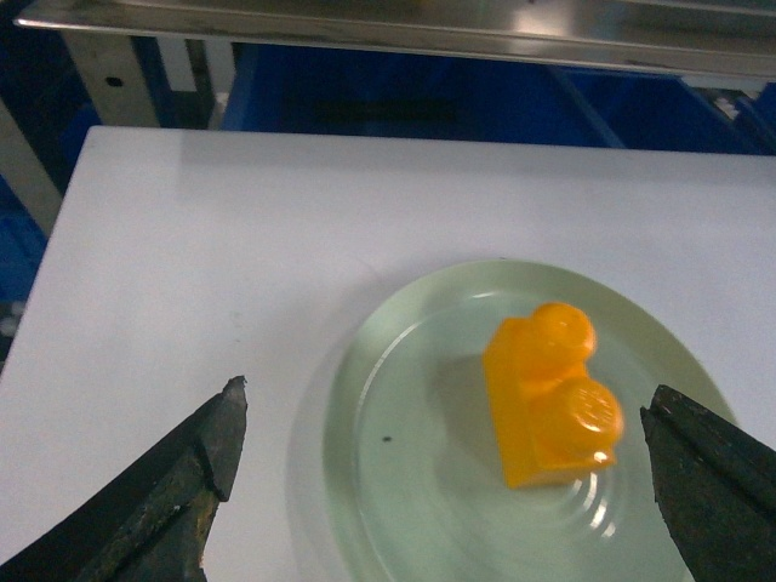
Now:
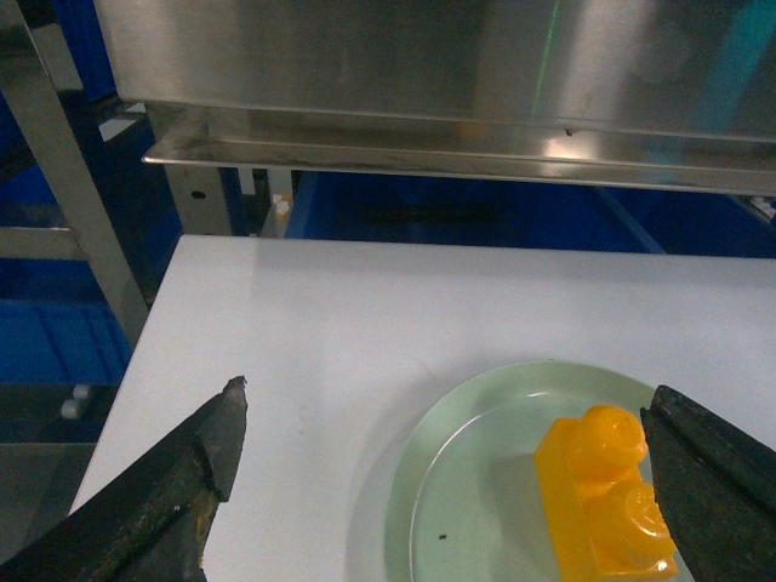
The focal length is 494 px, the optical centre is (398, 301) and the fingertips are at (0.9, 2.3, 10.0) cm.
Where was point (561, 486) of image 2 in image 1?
[507, 385]
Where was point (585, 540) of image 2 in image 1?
[527, 436]
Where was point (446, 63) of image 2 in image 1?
out of view
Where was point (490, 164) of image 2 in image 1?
[442, 38]
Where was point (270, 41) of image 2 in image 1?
out of view
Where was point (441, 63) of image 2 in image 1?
out of view
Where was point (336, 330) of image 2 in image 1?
[273, 231]
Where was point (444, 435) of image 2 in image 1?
[390, 338]
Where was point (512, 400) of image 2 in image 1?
[460, 301]
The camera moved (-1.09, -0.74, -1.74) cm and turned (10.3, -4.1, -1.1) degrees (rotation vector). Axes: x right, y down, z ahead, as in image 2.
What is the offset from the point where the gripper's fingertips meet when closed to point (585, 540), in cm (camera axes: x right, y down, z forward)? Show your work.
Match in image 1: (527, 436)
Lens distortion: small, but the shift is too small to rely on once the turn is undone
Estimated depth ≈ 17.7 cm
Right of the camera ≈ 6.8 cm
Down from the camera ≈ 8.7 cm
Offset = (right, down, depth) − fingertips = (6.8, 8.7, 17.7) − (0.9, 2.3, 10.0) = (5.9, 6.4, 7.7) cm
Would the fingertips close on that exact spot? no
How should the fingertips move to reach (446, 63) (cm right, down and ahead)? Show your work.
Match in image 1: out of view, so can't triangulate
Estimated depth ≈ 22.7 cm
Right of the camera = (x − centre x) × depth ÷ focal length = (446 − 398) × 22.7 ÷ 494 = 2.2 cm
Down from the camera = (y − centre y) × depth ÷ focal length = (63 − 301) × 22.7 ÷ 494 = -10.9 cm
Offset = (right, down, depth) − fingertips = (2.2, -10.9, 22.7) − (0.9, 2.3, 10.0) = (1.3, -13.2, 12.7) cm
Would the fingertips close on that exact spot? no
